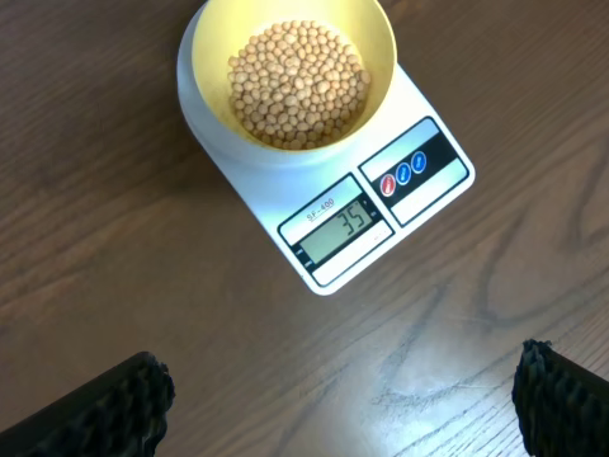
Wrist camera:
Lining up the fingers on the pale-yellow bowl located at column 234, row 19 means moving them 6.9 cm left and 7.7 cm up.
The left/right gap between the gripper fingers and the white scale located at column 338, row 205 measures 0.4 cm left.
Along the tool axis, the white scale sits beyond the tool tip by 20.3 cm.
